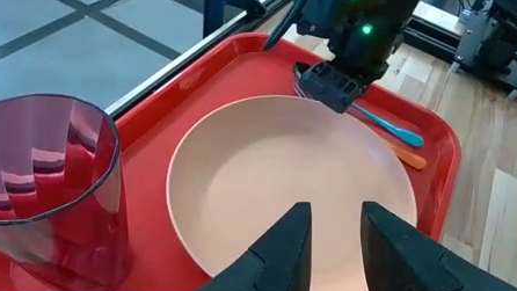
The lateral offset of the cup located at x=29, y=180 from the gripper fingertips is 19.8cm to the left.
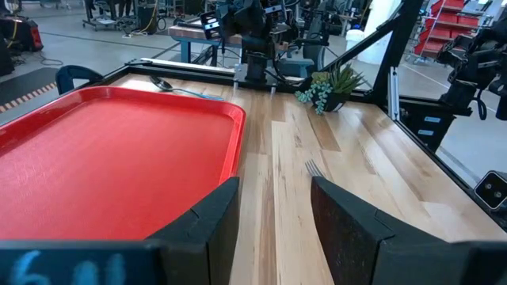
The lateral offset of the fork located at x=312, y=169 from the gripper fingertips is 8.4cm to the right.
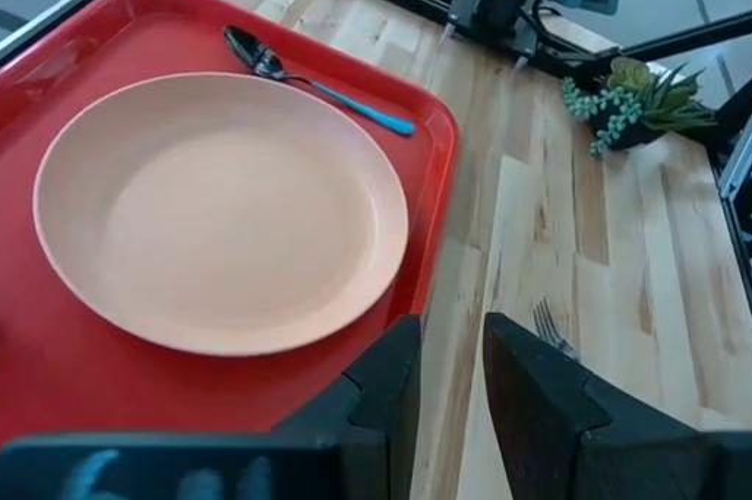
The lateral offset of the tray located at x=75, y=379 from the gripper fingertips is 21.4cm to the left.
